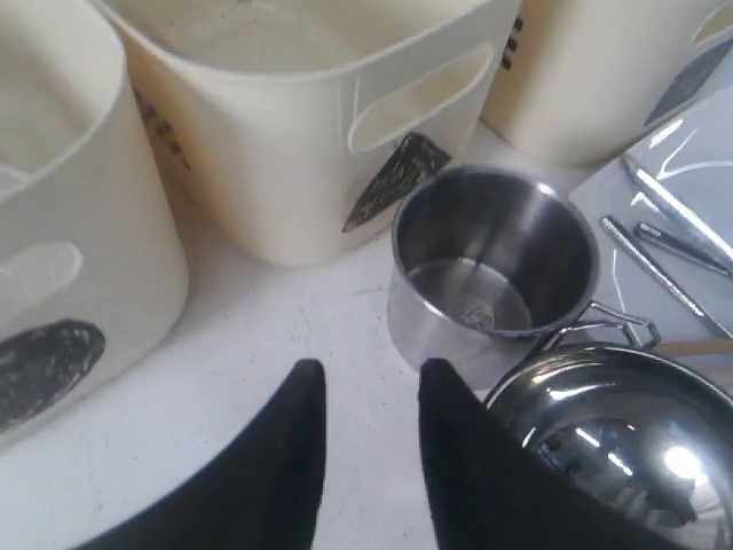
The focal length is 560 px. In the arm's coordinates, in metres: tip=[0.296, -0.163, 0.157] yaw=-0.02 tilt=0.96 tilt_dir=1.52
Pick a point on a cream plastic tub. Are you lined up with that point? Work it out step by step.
Cream plastic tub: at (299, 115)
Going straight down, the gripper lands at: (354, 520)
Gap right in the image ~ -0.023 m
Gap up in the image ~ 0.105 m
Image right, in the arm's axes = (cos(yaw), sin(yaw)) = (cos(-0.02), sin(-0.02)) = (1.000, -0.020)
Image up, in the arm's axes = (-sin(yaw), cos(yaw)) = (0.020, 1.000)
Move = gap right * image right + gap up * image up = -0.023 * (1.000, -0.020) + 0.105 * (0.020, 1.000) = (-0.021, 0.105) m
Target = tip + move = (0.296, -0.163) + (-0.021, 0.105) = (0.275, -0.058) m
Length of the move = sqrt((-0.021)**2 + 0.105**2) = 0.107 m
Lined up (within 0.02 m)? 0.107 >= 0.02, so no
